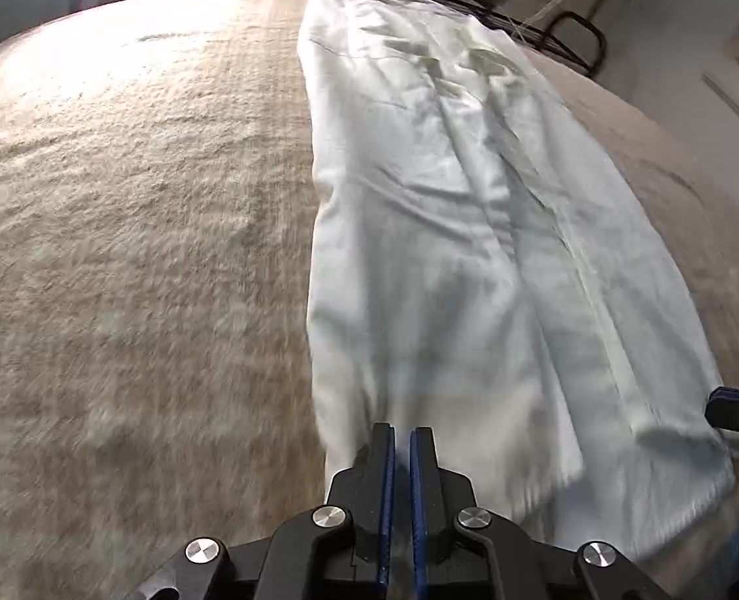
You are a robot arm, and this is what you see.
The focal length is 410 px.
the beige plaid-woven bed cover at [90, 289] z distance from camera:
13.3 centimetres
viewer distance to the spot at [582, 201]:
24.5 centimetres
camera distance the spot at [598, 126] minus the spot at [450, 377]:
23.5 centimetres
closer to viewer the spot at [102, 348] vs the spot at [662, 247]:
the spot at [102, 348]
distance from camera to the spot at [175, 467]:
11.1 centimetres
the spot at [485, 214] distance to camera:
20.4 centimetres
